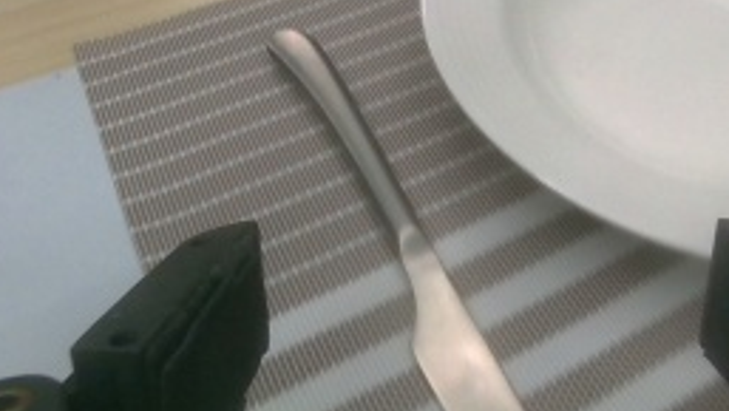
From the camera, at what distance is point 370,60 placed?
0.247 m

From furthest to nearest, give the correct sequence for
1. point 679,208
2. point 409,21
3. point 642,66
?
point 409,21
point 642,66
point 679,208

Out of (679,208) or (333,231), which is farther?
(333,231)

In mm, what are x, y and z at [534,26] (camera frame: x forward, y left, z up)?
(229, -65, 68)

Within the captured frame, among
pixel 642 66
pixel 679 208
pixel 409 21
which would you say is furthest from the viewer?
pixel 409 21

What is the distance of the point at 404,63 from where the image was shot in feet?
0.802

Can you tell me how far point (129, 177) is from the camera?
22.2 cm

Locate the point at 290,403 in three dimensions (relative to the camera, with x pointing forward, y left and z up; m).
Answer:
(0.171, 0.020, -0.055)

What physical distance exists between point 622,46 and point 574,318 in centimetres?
11.7

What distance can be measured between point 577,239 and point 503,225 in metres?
0.024

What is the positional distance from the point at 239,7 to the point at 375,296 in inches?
5.89

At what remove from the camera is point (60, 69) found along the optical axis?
25.6cm

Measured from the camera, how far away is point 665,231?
6.13 inches

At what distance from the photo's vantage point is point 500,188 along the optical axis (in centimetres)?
20.8

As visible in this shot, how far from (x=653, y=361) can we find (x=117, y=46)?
232 mm

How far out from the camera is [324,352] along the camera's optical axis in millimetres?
179

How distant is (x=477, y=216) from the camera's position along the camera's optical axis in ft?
0.663

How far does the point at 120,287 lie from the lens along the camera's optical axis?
197mm

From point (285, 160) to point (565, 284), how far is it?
0.105 metres

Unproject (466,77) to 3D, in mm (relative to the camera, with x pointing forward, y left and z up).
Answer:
(191, -32, 40)

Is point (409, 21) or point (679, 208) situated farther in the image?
point (409, 21)

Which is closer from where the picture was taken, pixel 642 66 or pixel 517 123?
pixel 517 123

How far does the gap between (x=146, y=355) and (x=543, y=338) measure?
136mm
